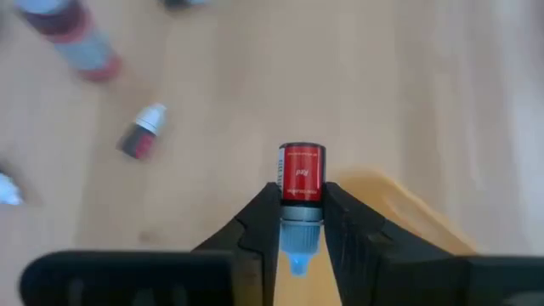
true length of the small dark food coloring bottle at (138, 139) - 4.7 cm
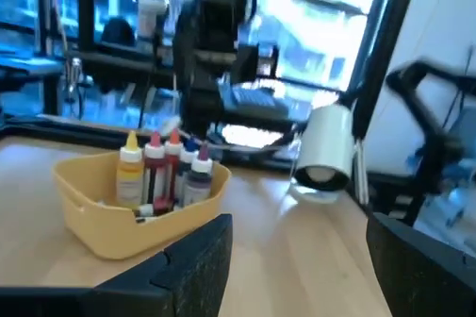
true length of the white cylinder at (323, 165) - 16.9 cm
